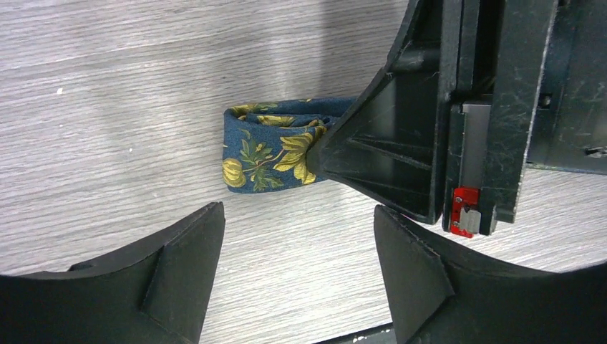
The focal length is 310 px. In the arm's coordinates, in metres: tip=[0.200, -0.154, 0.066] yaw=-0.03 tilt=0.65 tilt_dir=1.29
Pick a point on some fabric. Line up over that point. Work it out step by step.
Fabric: at (273, 130)
Spot straight below the gripper: (283, 180)
Offset right in the picture ≈ -0.009 m
Offset up in the picture ≈ 0.036 m
Picture right, in the arm's axes = (cos(yaw), sin(yaw)) = (cos(-0.03), sin(-0.03)) = (1.000, -0.030)
Picture up, in the arm's axes = (-sin(yaw), cos(yaw)) = (0.030, 1.000)
Move = offset right · picture right + offset up · picture up = -0.009 · (1.000, -0.030) + 0.036 · (0.030, 1.000) = (-0.008, 0.036) m
Target = tip + move = (0.200, -0.154) + (-0.008, 0.036) = (0.192, -0.118) m
Distance to move = √((-0.008)² + 0.036²) = 0.037 m
Lined up before moving (within 0.02 m)? 0.037 ≥ 0.02, so no
